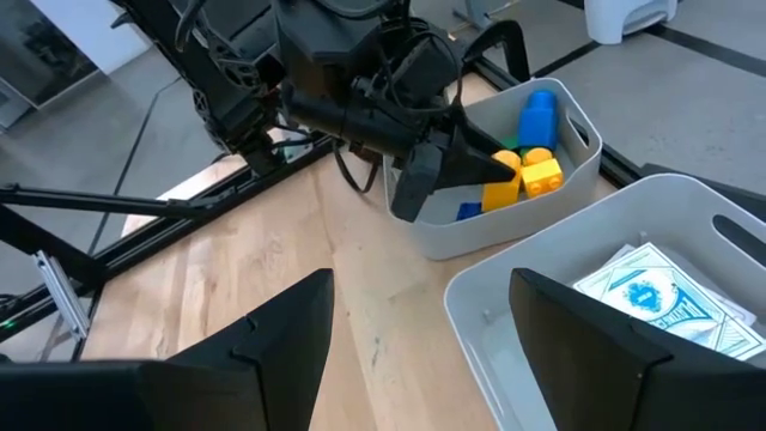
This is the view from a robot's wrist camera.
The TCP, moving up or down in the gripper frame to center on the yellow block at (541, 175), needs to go 1.1 inches down.
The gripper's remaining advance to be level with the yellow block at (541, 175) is 9.4 inches.
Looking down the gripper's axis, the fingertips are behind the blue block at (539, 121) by 11.9 inches.
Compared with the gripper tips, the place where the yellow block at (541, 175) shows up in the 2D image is higher.
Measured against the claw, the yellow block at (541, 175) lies right.
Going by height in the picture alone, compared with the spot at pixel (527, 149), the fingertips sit lower.
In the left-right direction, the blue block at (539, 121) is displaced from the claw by 5.7 inches to the right.
